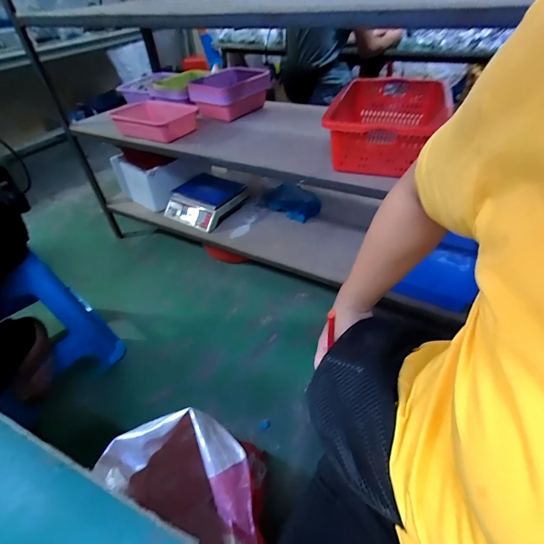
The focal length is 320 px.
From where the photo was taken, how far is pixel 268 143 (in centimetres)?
114.3

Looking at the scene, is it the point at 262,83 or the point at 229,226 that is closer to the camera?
the point at 262,83

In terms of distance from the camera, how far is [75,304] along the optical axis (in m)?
1.07

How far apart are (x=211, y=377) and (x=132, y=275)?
2.348ft

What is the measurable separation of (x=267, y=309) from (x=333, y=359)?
37.62 inches

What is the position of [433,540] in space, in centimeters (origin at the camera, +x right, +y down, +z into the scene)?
(11.8, 19.5, 23.5)

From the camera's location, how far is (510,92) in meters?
0.16

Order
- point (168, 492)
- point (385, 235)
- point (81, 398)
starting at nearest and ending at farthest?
point (385, 235) < point (168, 492) < point (81, 398)

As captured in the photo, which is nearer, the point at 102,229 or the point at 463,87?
the point at 102,229

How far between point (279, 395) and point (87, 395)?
594 mm

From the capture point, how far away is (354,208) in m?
1.25

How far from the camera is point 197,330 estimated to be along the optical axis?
4.162 feet

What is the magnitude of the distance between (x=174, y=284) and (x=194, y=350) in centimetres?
37.6

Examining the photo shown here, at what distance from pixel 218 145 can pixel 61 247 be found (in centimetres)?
114.9

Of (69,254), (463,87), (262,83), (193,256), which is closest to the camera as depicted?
(262,83)

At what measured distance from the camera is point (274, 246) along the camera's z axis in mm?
1290

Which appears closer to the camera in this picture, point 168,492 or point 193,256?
point 168,492

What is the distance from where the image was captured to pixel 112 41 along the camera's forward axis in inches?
75.65

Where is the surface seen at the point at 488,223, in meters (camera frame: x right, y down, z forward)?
(0.121, -0.027, 0.181)

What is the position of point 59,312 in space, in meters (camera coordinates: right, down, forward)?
(-0.671, 0.127, 1.020)

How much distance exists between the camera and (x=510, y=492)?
5.71 inches

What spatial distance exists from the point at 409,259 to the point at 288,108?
1.07 meters

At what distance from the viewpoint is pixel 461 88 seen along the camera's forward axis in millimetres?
2093
